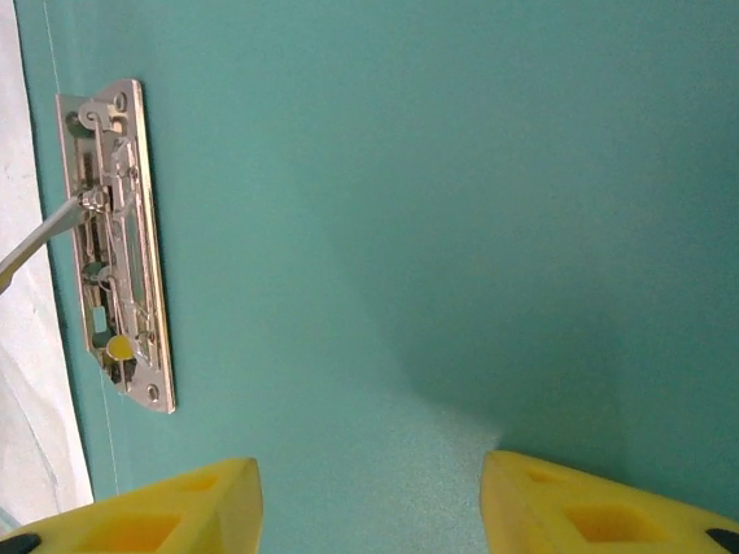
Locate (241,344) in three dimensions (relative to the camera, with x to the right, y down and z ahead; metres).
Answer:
(-0.033, 0.018, 0.131)

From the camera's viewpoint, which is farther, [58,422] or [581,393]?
[58,422]

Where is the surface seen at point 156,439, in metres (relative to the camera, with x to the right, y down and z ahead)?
(-0.071, 0.054, 0.166)

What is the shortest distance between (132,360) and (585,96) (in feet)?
0.477

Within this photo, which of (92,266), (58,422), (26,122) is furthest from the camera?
(58,422)

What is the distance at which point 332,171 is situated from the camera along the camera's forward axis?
0.105 metres

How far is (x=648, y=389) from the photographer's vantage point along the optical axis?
0.075 meters

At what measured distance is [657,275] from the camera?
0.073 m

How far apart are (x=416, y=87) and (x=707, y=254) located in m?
0.054

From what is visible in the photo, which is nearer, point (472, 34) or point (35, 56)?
point (472, 34)

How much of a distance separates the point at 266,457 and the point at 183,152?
8.4cm

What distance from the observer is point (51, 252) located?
194 millimetres

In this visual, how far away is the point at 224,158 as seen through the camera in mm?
125

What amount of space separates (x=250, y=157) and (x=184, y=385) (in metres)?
0.074

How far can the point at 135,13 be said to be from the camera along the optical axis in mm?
139

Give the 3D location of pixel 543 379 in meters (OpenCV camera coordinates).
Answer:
(0.029, 0.017, 0.085)

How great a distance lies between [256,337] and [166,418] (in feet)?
0.187

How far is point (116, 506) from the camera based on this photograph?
2.79 inches

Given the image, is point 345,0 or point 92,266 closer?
point 345,0

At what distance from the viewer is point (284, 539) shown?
0.133 m

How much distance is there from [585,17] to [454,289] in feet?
0.154

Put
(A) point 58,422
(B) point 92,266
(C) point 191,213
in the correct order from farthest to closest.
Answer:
(A) point 58,422, (B) point 92,266, (C) point 191,213

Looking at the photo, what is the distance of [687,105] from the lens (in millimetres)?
68
